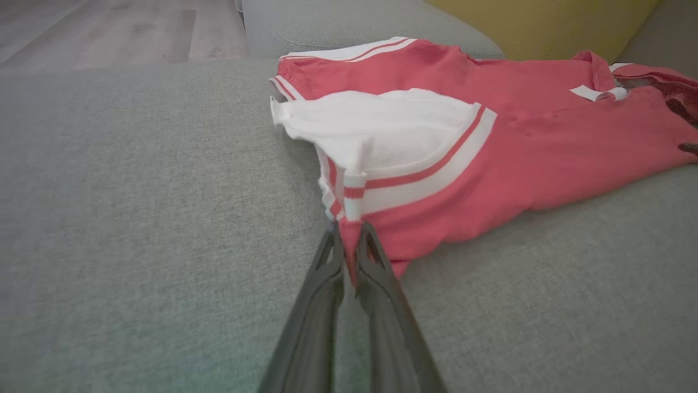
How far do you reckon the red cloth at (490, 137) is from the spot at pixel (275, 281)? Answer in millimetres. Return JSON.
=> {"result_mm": 153}
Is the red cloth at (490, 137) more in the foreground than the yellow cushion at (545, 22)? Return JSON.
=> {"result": true}
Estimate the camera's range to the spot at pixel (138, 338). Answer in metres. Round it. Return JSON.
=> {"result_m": 0.09}
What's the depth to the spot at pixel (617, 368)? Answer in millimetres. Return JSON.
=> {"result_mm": 107}
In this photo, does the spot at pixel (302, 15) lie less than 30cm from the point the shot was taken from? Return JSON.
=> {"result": false}
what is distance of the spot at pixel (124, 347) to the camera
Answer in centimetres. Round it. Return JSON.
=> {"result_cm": 9}
